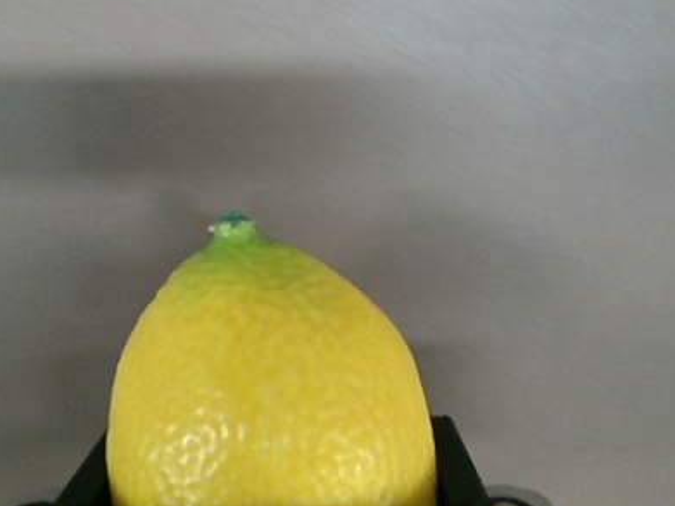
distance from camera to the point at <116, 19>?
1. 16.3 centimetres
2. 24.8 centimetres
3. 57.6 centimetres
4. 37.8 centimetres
1.
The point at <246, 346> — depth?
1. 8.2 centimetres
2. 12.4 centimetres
2.
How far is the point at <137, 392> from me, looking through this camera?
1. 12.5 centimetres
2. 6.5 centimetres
1.
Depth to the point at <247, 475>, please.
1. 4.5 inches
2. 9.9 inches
1.
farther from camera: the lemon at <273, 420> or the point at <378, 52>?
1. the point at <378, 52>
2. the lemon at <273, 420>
1.
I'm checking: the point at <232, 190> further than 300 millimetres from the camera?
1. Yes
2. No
2.
